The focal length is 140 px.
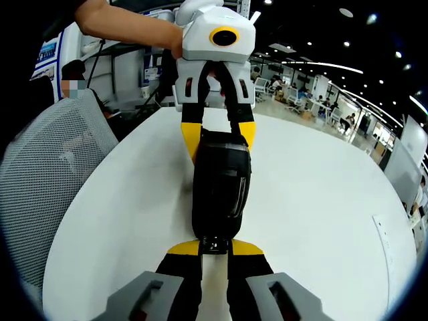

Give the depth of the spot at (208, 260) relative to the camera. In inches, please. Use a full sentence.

The camera is separated from the spot at (208, 260) by 4.6 inches.

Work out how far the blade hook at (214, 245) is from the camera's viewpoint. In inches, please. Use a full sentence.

The image puts the blade hook at (214, 245) at a depth of 4.6 inches.

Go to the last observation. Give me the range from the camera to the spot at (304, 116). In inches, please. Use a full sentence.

From the lens, the spot at (304, 116) is about 131.6 inches away.

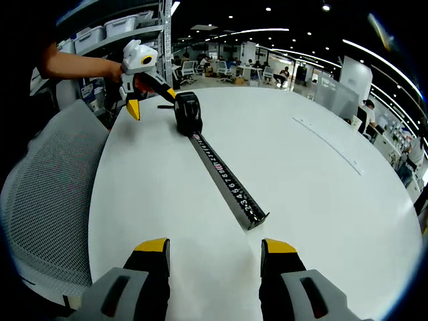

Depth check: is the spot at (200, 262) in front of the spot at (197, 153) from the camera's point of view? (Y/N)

Y

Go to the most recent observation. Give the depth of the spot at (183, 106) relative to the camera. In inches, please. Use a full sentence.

The spot at (183, 106) sits 10.1 inches from the camera.

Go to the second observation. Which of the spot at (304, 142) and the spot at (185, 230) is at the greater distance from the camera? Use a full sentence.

Of the two, the spot at (304, 142) and the spot at (185, 230), the farther is the spot at (304, 142).

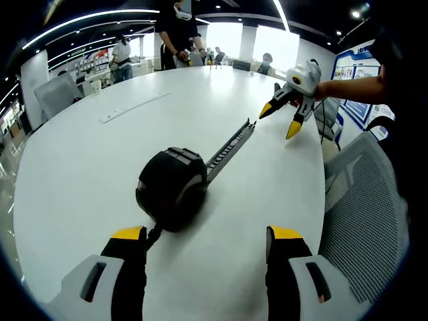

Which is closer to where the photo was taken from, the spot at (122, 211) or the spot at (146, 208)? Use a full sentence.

Between the spot at (122, 211) and the spot at (146, 208), the lens is nearest to the spot at (146, 208).

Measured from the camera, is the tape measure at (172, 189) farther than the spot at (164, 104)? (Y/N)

N

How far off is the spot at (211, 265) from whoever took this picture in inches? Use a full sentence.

By my estimate, the spot at (211, 265) is 5.4 inches from the camera.

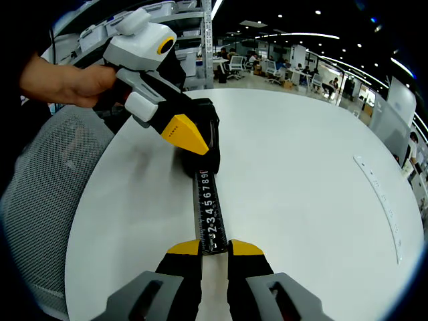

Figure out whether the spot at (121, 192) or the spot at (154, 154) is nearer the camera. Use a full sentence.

In this photo, of the spot at (154, 154) and the spot at (121, 192), the one closer to the camera is the spot at (121, 192).

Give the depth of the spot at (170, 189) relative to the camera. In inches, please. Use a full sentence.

In this image, the depth of the spot at (170, 189) is roughly 7.0 inches.

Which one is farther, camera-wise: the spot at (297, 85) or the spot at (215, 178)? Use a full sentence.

Of the two, the spot at (297, 85) and the spot at (215, 178), the farther is the spot at (297, 85).

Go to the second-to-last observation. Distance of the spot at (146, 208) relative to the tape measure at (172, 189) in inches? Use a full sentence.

Measured in 3D, the distance from the tape measure at (172, 189) to the spot at (146, 208) is 1.5 inches.

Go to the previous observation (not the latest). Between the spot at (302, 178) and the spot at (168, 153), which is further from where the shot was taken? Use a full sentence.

Of the spot at (168, 153) and the spot at (302, 178), the camera is farther from the spot at (302, 178).

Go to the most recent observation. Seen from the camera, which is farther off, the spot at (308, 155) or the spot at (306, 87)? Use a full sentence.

Between the spot at (306, 87) and the spot at (308, 155), the one that lies farther from the camera is the spot at (306, 87).

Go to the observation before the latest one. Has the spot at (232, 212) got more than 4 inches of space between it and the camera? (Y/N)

Y

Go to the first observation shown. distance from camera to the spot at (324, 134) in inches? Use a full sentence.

The camera is separated from the spot at (324, 134) by 19.0 inches.

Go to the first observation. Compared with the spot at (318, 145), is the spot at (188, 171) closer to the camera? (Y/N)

Y

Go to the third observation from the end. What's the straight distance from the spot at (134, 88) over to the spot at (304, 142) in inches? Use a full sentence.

The direct distance between the spot at (134, 88) and the spot at (304, 142) works out to 17.2 inches.

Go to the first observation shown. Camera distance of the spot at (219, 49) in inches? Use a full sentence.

The spot at (219, 49) is at a depth of 4.2 inches.

